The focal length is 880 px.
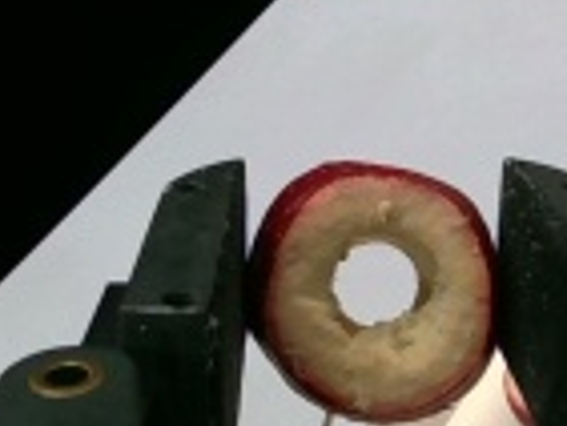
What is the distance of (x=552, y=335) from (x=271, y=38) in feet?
1.652

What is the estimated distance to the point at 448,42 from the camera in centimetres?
42.9

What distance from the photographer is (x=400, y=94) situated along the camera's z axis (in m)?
0.418

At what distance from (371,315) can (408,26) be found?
20.9cm

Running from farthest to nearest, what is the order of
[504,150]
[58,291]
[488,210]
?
[58,291], [504,150], [488,210]

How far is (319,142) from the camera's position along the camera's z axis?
0.427 m

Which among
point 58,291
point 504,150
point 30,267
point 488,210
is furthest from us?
point 30,267

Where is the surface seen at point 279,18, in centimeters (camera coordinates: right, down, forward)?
(-0.2, -13.3, 58.9)

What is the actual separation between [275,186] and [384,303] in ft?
0.400

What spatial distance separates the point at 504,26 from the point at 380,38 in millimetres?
84

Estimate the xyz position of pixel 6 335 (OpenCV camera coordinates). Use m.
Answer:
(-0.146, 0.064, 0.467)

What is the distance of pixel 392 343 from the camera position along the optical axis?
0.082 meters

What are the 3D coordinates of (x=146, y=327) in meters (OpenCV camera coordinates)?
(-0.011, 0.009, 0.070)

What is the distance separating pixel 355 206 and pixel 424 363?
0.052 ft

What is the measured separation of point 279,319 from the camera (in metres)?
0.083

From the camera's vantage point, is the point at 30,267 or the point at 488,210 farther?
the point at 30,267

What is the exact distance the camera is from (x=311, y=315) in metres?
0.082

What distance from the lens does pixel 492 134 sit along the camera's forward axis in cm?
35.2

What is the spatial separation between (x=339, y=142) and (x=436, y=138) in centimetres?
5.9

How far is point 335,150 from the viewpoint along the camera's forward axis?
41.4 cm

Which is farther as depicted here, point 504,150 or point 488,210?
point 504,150

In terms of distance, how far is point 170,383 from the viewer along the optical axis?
0.233ft
